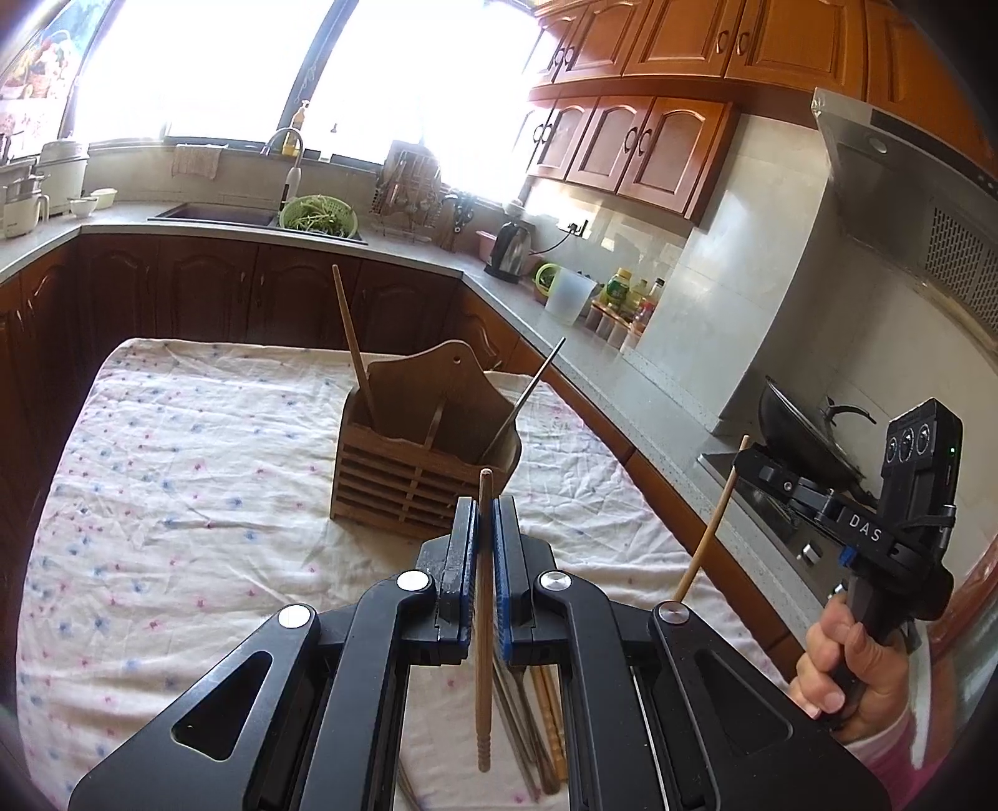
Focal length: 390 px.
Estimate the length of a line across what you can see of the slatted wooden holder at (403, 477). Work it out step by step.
Physical span ≈ 18.6 cm
Edge pixels: (415, 537), (446, 342)
Span in pixels = √((446 − 415)² + (537 − 342)²) = 197 px
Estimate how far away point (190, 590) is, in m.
0.216
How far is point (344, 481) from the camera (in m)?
0.325
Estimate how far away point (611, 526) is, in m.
0.488
